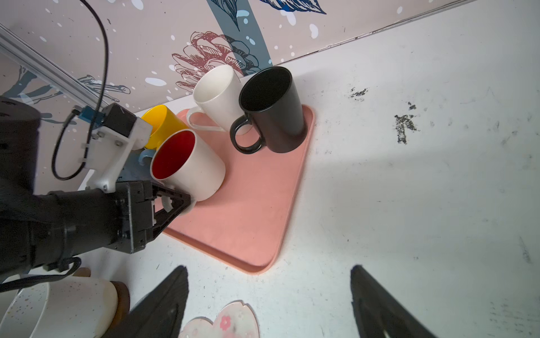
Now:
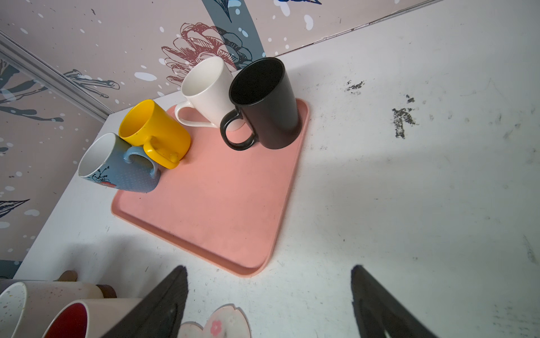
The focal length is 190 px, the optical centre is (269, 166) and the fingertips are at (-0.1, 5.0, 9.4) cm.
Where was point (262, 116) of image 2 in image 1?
[270, 122]
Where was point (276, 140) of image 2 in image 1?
[283, 144]
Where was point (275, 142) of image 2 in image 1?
[281, 146]
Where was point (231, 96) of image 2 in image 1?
[241, 102]
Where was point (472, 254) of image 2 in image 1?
[470, 255]
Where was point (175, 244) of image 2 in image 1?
[185, 242]
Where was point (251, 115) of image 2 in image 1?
[259, 121]
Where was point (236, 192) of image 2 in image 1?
[244, 194]
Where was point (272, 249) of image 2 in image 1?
[279, 248]
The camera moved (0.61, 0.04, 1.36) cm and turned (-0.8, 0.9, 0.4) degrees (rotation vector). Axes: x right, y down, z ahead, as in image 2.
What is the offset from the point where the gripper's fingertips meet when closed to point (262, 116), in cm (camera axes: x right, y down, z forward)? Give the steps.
In image 1: (270, 122)
Lens distortion: small
Without the rotation = (270, 122) rotated by (0.8, -0.9, -0.4) degrees = (267, 119)
Parallax in x = 267 - 262 = 5 px, too small to triangulate
Estimated depth ≈ 24.6 cm
Right of the camera ≈ -0.9 cm
Down from the camera ≈ -6.0 cm
Offset = (right, down, depth) - fingertips = (-0.9, -6.0, 24.6) - (-0.1, 5.0, 9.4) = (-0.8, -11.0, 15.2) cm
If I closed now, would that point be between the fingertips? no
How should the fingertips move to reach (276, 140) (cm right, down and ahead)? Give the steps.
In image 1: (283, 144)
Lens distortion: small
Without the rotation = (283, 144) rotated by (0.8, -0.9, -0.4) degrees = (280, 141)
Parallax in x = 280 - 276 = 4 px, too small to triangulate
Estimated depth ≈ 29.0 cm
Right of the camera ≈ 1.1 cm
Down from the camera ≈ -3.7 cm
Offset = (right, down, depth) - fingertips = (1.1, -3.7, 29.0) - (-0.1, 5.0, 9.4) = (1.2, -8.7, 19.6) cm
If I closed now, would that point be between the fingertips? no
